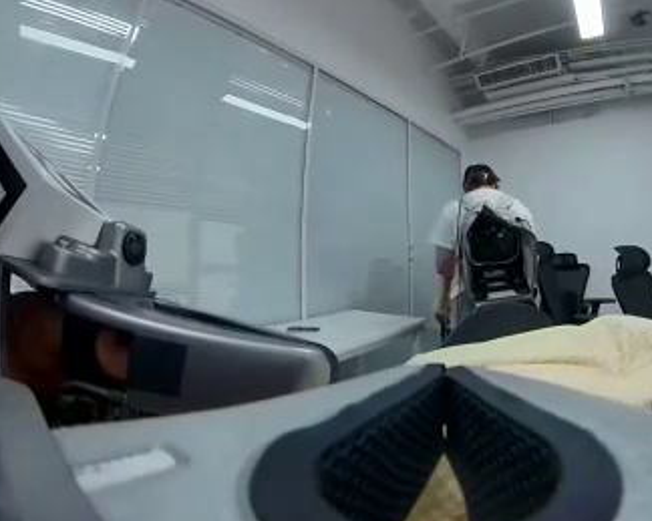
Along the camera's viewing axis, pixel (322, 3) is 7 feet out.
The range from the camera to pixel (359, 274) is 8 feet.
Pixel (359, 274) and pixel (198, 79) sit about 6 feet from each other.
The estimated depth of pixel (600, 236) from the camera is 8 feet.
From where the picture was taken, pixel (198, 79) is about 5 feet away.
